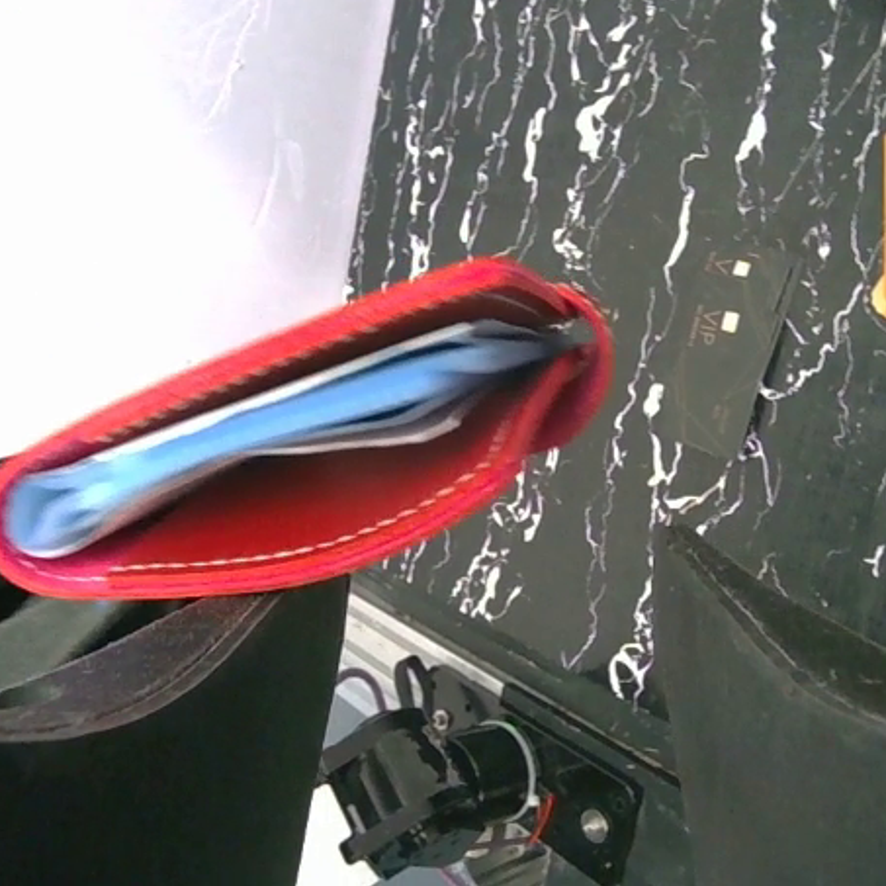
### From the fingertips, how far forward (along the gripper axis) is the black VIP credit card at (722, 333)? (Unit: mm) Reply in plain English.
Depth-wise, along the approach, the black VIP credit card at (722, 333) lies in front of the fingers by 270 mm.

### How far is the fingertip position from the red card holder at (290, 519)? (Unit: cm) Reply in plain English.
Straight-line range from the fingertips to the red card holder at (290, 519): 4.8 cm.

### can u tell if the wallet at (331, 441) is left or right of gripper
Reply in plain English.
The lateral correction needed for the wallet at (331, 441) is to the left.

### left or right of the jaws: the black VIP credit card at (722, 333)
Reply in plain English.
To center on the black VIP credit card at (722, 333), the arm must translate right.

